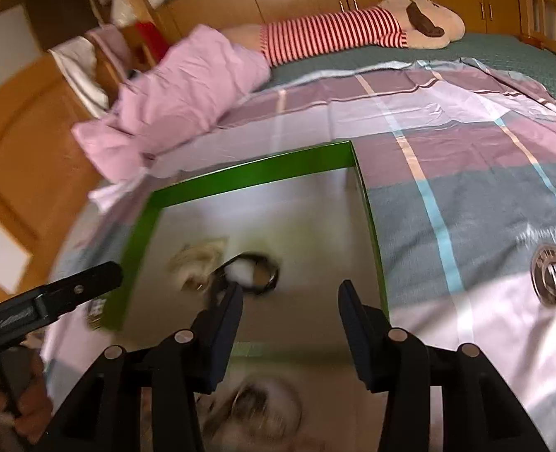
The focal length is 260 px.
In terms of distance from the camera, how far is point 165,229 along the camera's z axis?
34.7cm

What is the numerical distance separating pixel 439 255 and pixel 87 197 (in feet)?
2.477

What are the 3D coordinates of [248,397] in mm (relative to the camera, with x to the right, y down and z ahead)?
(-28, 153, 190)

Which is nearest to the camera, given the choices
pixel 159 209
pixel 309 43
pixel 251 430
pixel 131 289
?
pixel 251 430

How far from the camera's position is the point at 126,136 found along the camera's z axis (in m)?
0.518

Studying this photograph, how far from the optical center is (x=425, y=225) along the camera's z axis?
0.238 m

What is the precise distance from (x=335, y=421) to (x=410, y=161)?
31.4 centimetres

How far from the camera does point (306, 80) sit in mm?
575

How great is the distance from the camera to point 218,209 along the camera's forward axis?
34.2cm

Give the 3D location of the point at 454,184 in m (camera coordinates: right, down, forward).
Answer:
(0.214, -0.050, 0.254)

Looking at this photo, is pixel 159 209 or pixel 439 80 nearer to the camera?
pixel 159 209

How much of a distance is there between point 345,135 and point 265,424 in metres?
0.404

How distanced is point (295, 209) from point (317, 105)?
290mm

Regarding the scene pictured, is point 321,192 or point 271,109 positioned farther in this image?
point 271,109

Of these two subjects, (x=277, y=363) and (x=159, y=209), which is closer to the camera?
(x=277, y=363)

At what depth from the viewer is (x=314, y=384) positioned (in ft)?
0.600

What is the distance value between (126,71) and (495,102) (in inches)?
40.66

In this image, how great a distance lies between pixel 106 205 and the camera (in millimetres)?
502

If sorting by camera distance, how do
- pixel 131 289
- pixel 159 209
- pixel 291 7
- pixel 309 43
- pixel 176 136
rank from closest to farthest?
pixel 131 289, pixel 159 209, pixel 176 136, pixel 309 43, pixel 291 7

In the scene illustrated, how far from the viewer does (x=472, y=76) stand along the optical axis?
0.388m

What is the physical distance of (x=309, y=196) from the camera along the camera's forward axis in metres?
0.311

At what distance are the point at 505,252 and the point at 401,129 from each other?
0.827ft

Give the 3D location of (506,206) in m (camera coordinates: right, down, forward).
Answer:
(0.263, -0.022, 0.206)
